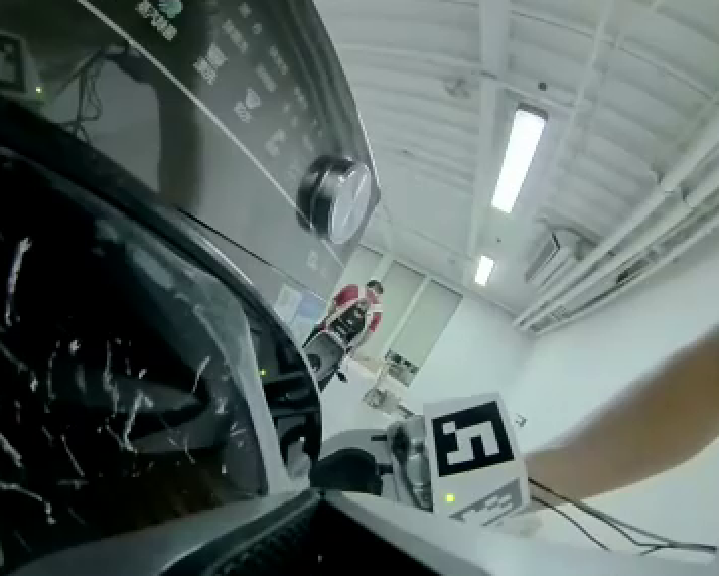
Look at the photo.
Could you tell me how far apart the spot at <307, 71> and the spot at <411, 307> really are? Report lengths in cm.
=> Around 551.2 cm
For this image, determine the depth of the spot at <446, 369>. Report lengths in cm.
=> Around 513.3 cm
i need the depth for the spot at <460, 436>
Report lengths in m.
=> Around 0.198 m
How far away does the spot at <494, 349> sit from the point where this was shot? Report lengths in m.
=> Around 5.058 m
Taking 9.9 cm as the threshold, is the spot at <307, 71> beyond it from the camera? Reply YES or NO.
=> YES
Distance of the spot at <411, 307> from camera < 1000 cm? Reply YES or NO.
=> YES
